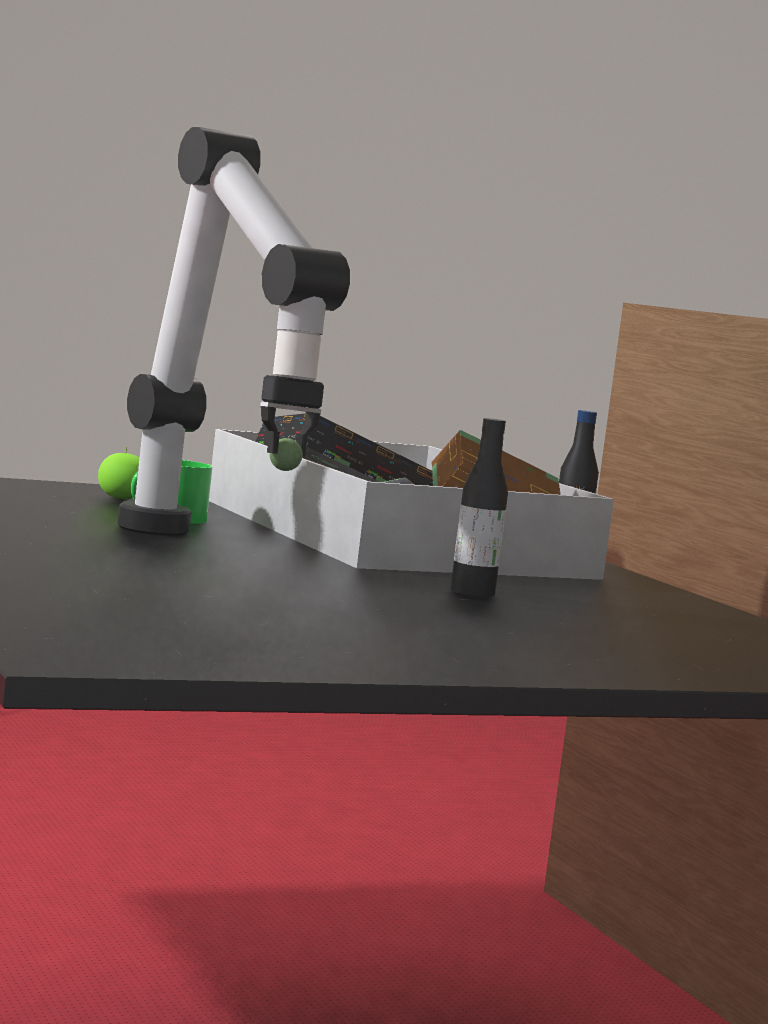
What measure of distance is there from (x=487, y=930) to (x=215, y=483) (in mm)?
984

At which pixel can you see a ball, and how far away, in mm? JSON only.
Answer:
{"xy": [287, 455], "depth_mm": 2391}

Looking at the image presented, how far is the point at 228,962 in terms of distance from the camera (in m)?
3.068

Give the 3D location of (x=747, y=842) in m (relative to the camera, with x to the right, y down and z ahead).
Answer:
(0.598, 0.543, 3.056)

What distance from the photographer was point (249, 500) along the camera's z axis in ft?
9.578

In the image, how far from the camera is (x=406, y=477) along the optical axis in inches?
115.43

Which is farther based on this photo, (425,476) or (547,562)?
(425,476)

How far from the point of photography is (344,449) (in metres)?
2.883

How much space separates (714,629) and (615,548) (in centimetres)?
107.6

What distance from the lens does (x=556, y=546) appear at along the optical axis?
2684 millimetres

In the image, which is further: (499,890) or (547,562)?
(499,890)

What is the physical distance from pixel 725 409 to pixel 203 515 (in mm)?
954

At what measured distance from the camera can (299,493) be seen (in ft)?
9.000

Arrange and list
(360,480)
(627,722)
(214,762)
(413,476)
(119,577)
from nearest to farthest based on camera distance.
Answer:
(119,577) < (360,480) < (413,476) < (627,722) < (214,762)

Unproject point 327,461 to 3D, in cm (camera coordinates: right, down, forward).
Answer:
(-8.8, -7.9, 290.7)

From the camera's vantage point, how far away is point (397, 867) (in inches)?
144.79

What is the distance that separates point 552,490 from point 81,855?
1.312 metres

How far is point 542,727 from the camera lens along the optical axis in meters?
5.045
